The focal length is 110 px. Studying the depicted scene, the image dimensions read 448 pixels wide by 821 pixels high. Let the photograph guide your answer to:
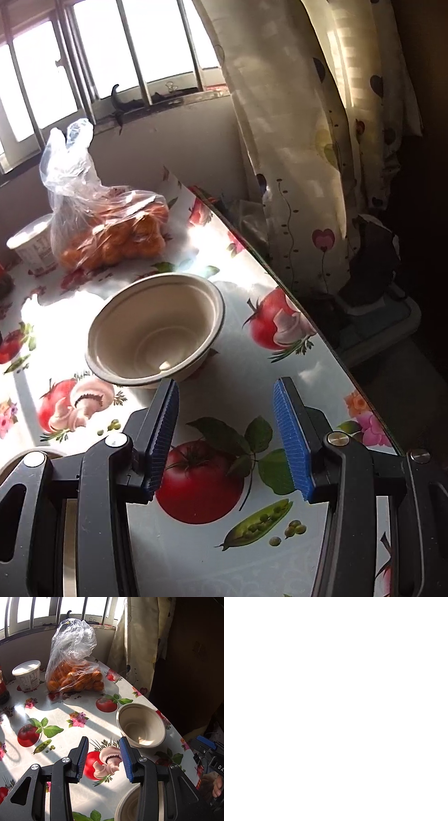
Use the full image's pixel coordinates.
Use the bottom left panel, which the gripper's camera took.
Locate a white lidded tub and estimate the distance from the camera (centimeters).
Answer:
[27,675], 25.7 centimeters

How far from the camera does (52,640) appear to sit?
0.244 m

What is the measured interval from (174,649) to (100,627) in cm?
63.4

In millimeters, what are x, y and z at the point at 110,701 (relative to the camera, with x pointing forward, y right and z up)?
(349, -4, 25)

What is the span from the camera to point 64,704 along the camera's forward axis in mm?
295

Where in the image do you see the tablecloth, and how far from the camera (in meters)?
(62,717), 0.262 meters

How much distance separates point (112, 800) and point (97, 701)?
0.278 m

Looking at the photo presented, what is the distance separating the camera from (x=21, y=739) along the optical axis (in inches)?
7.20

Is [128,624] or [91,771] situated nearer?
[91,771]

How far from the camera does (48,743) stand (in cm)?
20.3

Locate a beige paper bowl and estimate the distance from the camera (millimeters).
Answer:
[141,725], 293 millimeters

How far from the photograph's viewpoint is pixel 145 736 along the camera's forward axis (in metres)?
0.271

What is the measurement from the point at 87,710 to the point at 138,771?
0.253 meters

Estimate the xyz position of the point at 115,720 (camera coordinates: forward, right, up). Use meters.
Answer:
(0.296, 0.009, -0.031)

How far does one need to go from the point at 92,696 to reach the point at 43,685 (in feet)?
0.672

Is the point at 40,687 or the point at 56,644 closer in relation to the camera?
the point at 56,644

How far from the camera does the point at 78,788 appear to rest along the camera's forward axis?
15.4 centimetres

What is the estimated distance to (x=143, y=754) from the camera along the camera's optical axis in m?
0.237

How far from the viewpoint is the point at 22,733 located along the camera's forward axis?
0.194 meters

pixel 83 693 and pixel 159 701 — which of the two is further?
pixel 159 701
